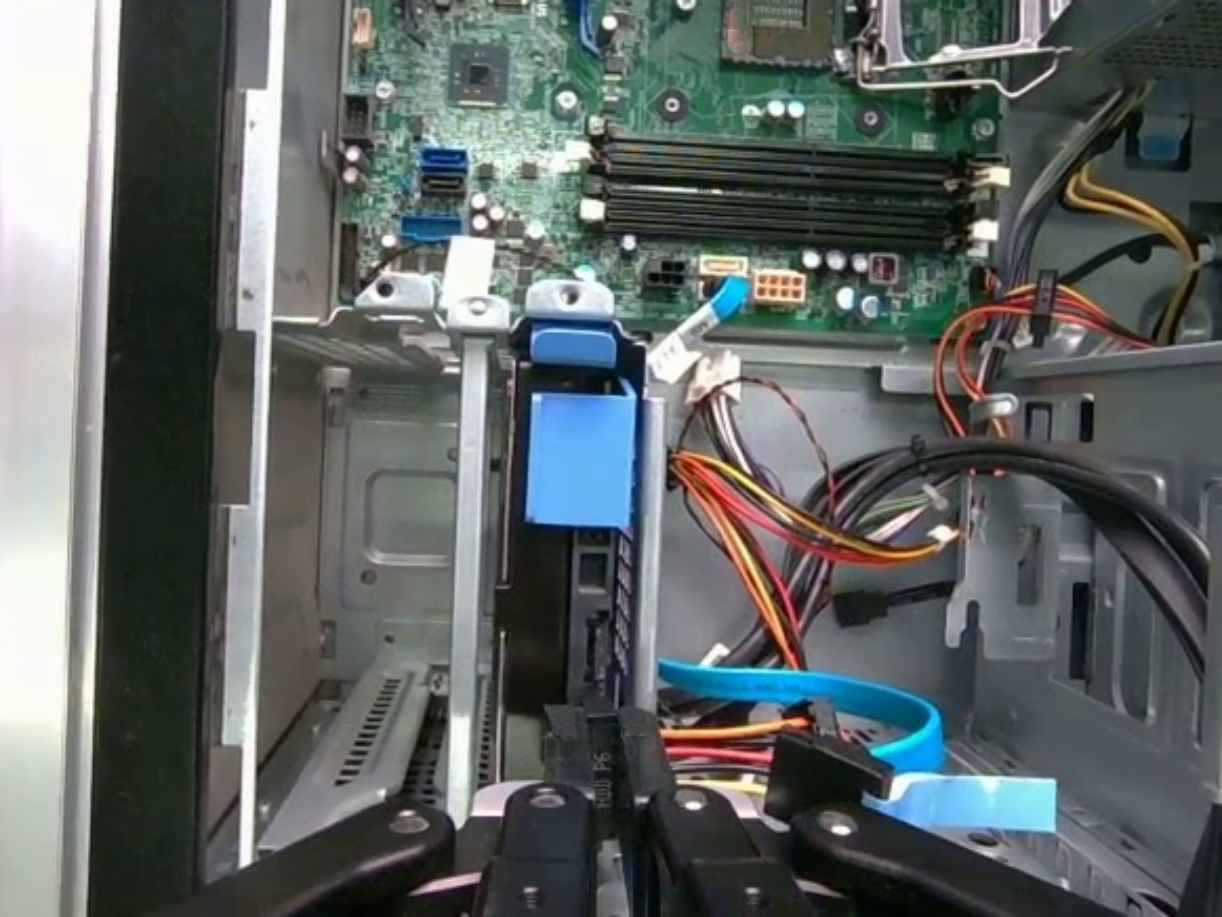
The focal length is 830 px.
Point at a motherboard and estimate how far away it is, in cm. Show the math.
Location: (608, 91)
Opposite edges: (344, 109), (998, 122)
Apparent span = √((998 − 344)² + (122 − 109)²) = 654 px
True span ≈ 24.0 cm
Depth = focal length × true span ÷ apparent span = 830 × 24.0 ÷ 654 = 30.5 cm
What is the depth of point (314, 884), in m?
0.09
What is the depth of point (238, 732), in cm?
15.1
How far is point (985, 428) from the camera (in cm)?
29.4
